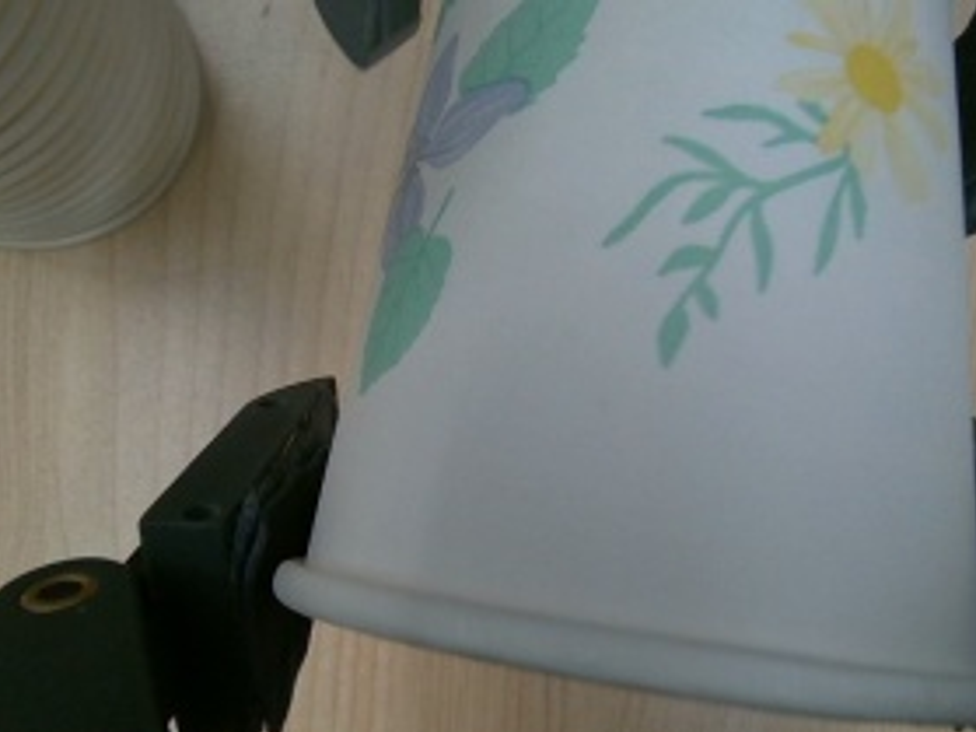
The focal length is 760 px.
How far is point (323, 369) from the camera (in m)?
0.176
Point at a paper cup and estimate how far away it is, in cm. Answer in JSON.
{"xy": [652, 499], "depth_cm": 5.8}
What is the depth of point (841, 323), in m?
0.063
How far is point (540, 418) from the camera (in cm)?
6.2
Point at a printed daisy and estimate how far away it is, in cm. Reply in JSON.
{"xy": [876, 85], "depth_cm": 6.7}
